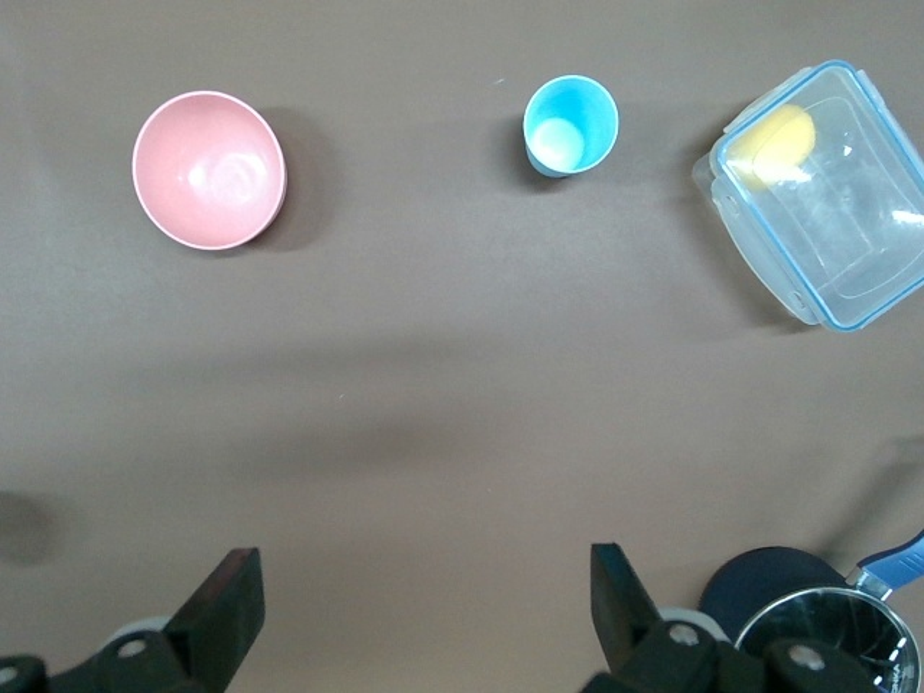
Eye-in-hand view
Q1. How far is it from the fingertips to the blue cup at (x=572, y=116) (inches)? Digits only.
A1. 17.7

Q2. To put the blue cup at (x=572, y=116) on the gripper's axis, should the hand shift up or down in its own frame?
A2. up

